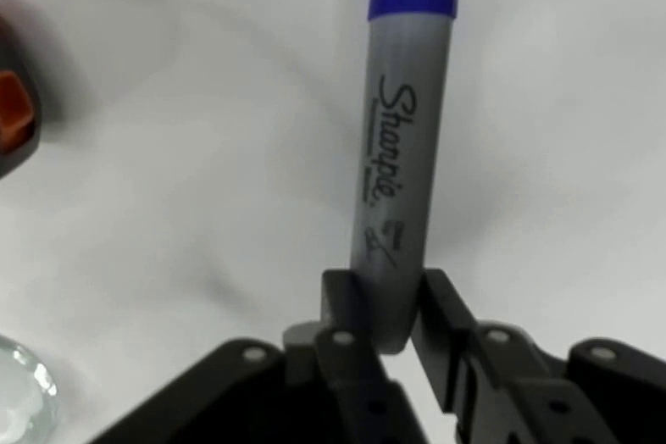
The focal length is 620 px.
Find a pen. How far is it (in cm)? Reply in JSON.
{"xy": [413, 28], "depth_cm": 14.1}
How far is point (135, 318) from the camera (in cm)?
28.8
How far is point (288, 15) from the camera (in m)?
0.223
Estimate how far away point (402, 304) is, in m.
0.159
